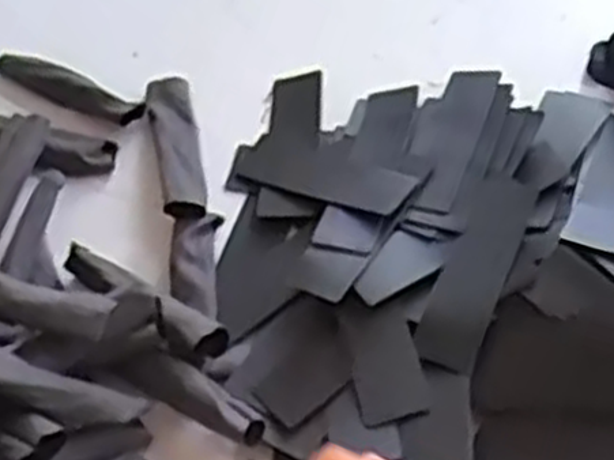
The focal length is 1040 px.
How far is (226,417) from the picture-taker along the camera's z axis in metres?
0.695

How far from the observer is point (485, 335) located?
729mm

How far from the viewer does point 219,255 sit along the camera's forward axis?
0.797 m

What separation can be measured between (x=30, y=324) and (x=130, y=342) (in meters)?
0.068

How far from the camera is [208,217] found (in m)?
0.810

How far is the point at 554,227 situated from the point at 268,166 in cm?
23.3

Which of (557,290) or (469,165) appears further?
(469,165)

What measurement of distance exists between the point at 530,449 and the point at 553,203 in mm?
191

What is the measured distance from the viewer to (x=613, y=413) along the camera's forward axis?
689mm

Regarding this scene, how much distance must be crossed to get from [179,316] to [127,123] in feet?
0.720

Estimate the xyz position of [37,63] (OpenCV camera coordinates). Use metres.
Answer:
(-0.235, -0.147, 0.913)

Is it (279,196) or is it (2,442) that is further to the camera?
(279,196)

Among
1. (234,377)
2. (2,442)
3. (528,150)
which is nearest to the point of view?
(2,442)

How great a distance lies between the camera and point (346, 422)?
0.703 m

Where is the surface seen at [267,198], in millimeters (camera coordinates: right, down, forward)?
(-31, -26, 824)

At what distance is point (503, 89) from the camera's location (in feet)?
2.745

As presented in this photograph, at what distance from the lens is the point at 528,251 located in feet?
2.460

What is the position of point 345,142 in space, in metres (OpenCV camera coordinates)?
(0.032, -0.073, 0.856)

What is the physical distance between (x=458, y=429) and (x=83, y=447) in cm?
24.4

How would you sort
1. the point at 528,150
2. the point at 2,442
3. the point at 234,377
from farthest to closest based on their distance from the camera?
the point at 528,150 → the point at 234,377 → the point at 2,442

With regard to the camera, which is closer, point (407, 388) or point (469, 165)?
point (407, 388)

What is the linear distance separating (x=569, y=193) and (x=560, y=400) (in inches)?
6.79

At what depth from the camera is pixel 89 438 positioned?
693mm
